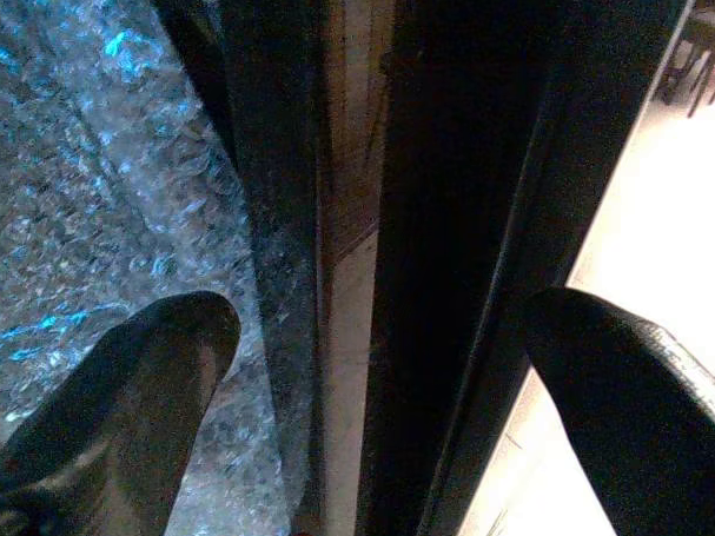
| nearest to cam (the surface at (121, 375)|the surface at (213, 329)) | the surface at (121, 375) |
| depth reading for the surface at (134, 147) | 11.1 cm |
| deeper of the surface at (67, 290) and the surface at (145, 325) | the surface at (67, 290) |
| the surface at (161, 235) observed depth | 12.3 cm |
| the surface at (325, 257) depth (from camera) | 10.8 cm |
